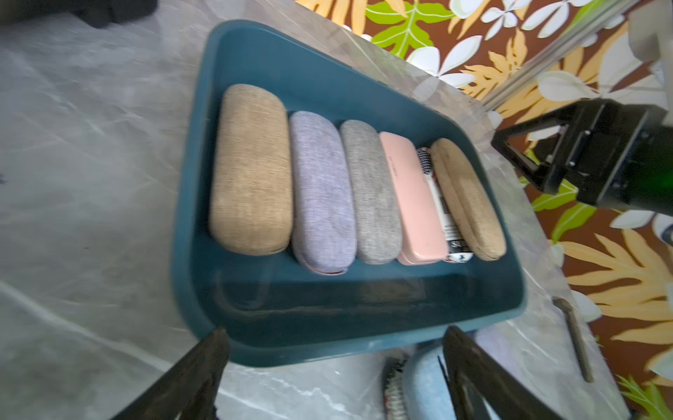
By how much, and which way, is the print case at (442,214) off to the side of the gripper? I need it in mm. No need to be exact. Count right as positive. +140
How much farther forward along the tool axis is the dark teal storage box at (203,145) than the fingertips? I need it in mm. No need to be exact. 80
up or down in the picture so the gripper points at the dark teal storage box up
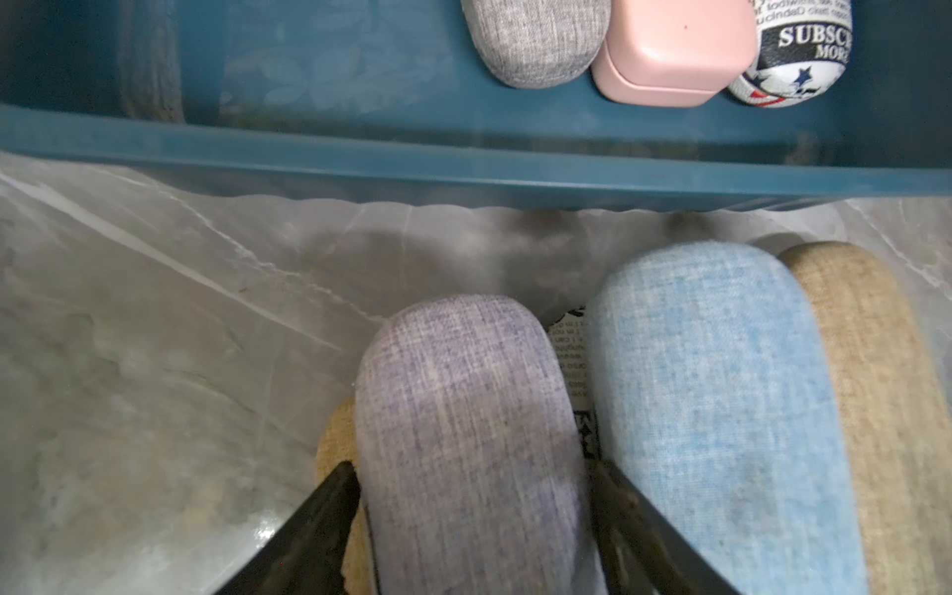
up or down in the picture so the gripper points at the lavender case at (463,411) up
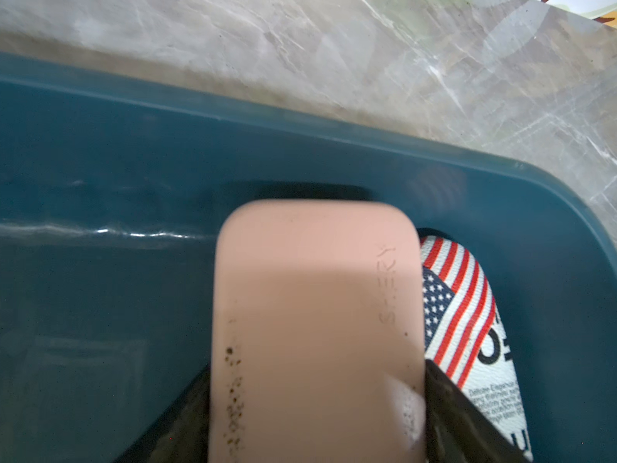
up or down in the picture so the gripper points at the pink case at (312,300) up
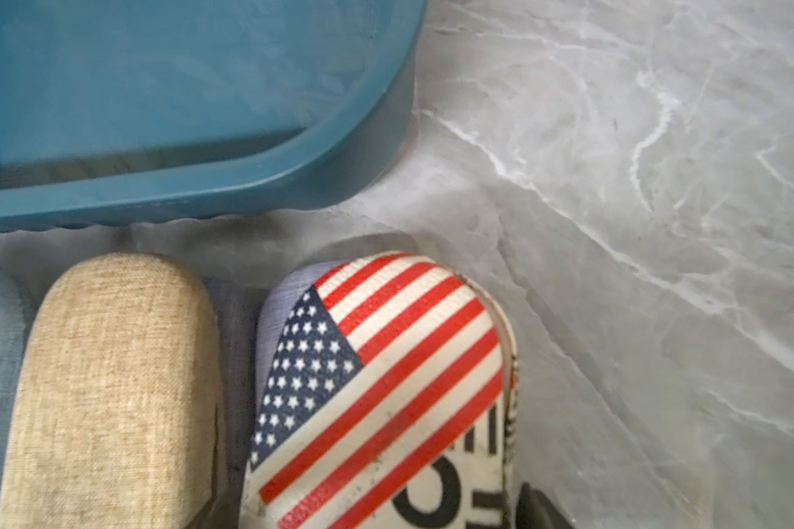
up or down in the picture so the gripper points at the flag case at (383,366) up
